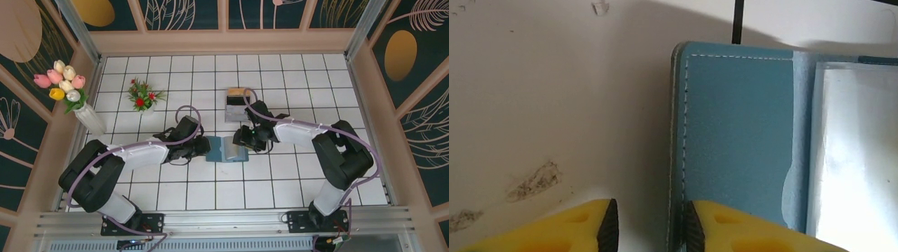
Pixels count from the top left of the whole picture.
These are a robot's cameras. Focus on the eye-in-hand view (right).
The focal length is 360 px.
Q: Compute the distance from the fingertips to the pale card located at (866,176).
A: 9.7 centimetres
